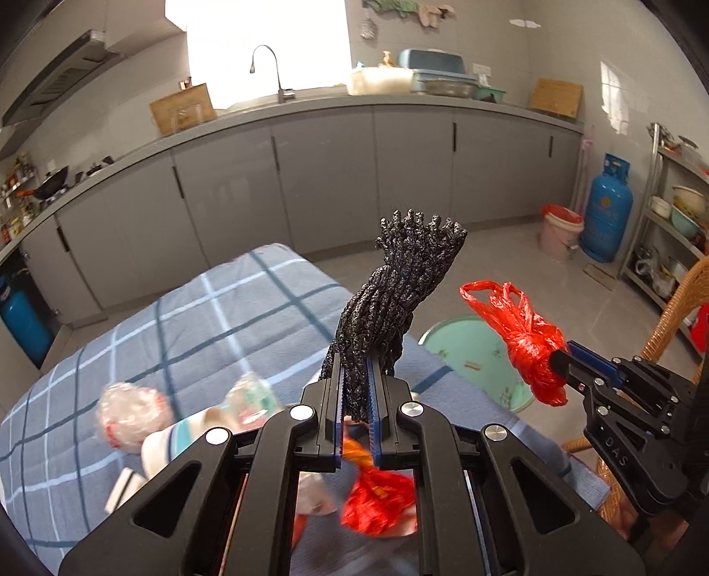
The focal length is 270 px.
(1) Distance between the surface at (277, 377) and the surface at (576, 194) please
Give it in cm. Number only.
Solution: 227.1
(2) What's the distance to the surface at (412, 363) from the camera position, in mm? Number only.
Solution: 287
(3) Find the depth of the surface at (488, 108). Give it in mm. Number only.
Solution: 1012
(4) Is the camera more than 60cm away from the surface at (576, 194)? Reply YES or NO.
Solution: YES
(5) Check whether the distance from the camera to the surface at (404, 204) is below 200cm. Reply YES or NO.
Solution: YES
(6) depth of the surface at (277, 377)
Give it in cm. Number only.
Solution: 28.7
